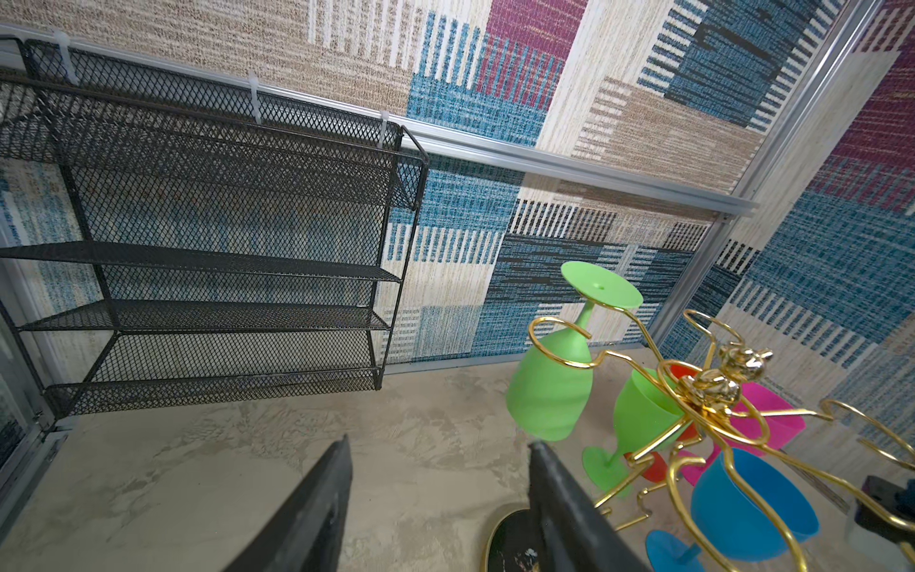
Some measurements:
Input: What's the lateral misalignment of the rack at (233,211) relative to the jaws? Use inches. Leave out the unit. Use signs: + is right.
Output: -10.2
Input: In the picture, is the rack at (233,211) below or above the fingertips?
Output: above
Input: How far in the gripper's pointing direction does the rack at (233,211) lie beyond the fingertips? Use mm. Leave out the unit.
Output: 344
